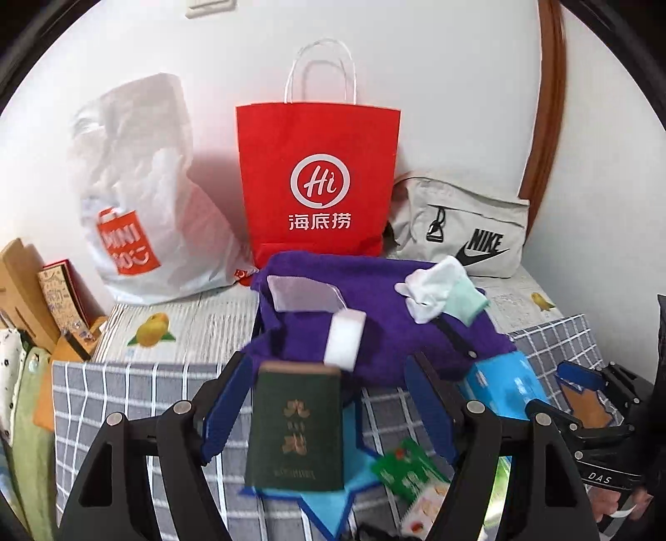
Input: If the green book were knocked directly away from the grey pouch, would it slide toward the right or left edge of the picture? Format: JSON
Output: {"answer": "left"}
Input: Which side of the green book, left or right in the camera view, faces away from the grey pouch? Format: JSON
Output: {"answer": "left"}
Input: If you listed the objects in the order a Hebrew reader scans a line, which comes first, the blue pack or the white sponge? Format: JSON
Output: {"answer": "the blue pack"}
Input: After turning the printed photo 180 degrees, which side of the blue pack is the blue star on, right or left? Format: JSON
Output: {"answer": "right"}
